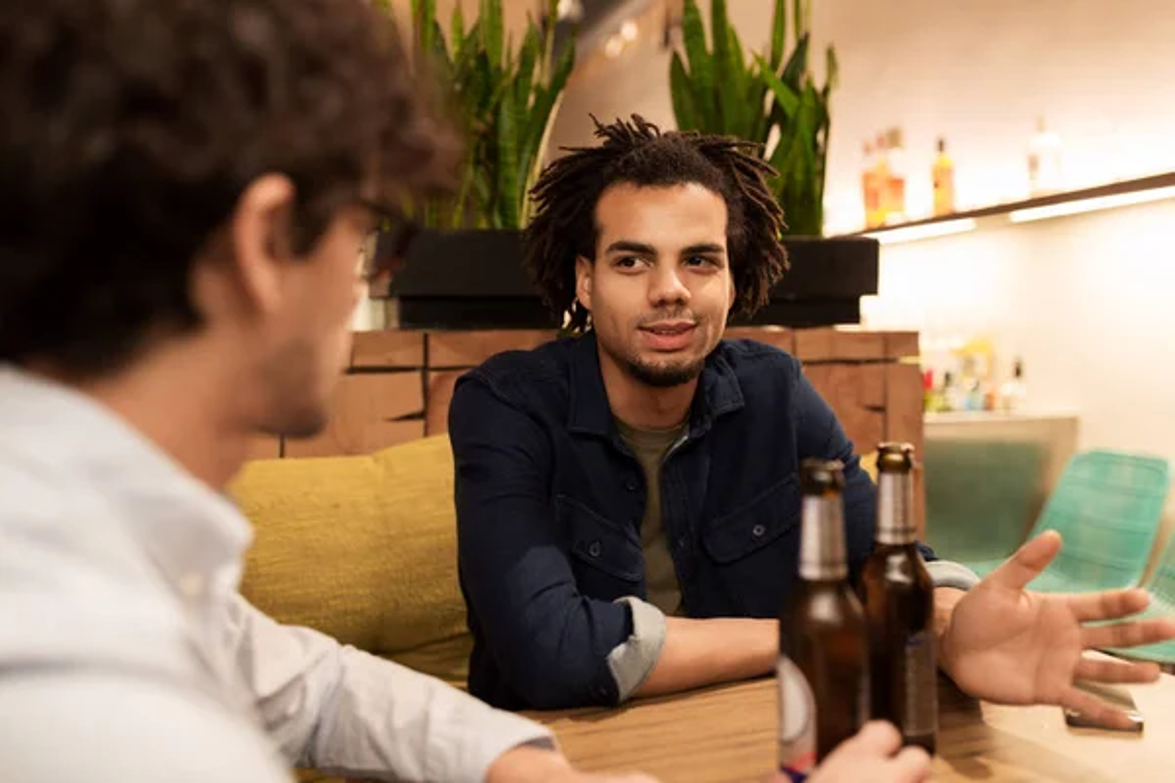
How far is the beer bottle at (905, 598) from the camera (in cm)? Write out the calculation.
Opposite edges: (889, 443), (905, 745)
Actual size: about 25.1 cm
Size in the image = sqrt((905 - 889)^2 + (745 - 443)^2) = 302 px
Focal length: about 1050 px
Distance from the camera = focal length * actual size / size in the image = 1050 * 25.1 / 302 = 87.3 cm
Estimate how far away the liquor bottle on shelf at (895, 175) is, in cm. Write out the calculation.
Opposite edges: (897, 125), (895, 223)
Actual size: about 38.0 cm
Size in the image = sqrt((897 - 895)^2 + (223 - 125)^2) = 98 px
Distance from the camera = focal length * actual size / size in the image = 1050 * 38.0 / 98 = 407.1 cm
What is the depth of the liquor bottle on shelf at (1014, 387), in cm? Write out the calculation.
Opposite edges: (1022, 359), (1000, 409)
Actual size: about 19.5 cm
Size in the image = sqrt((1022 - 1000)^2 + (409 - 359)^2) = 55 px
Distance from the camera = focal length * actual size / size in the image = 1050 * 19.5 / 55 = 372.3 cm
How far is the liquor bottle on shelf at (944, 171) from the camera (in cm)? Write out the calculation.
Opposite edges: (941, 136), (943, 215)
Actual size: about 28.5 cm
Size in the image = sqrt((943 - 941)^2 + (215 - 136)^2) = 79 px
Distance from the camera = focal length * actual size / size in the image = 1050 * 28.5 / 79 = 378.8 cm
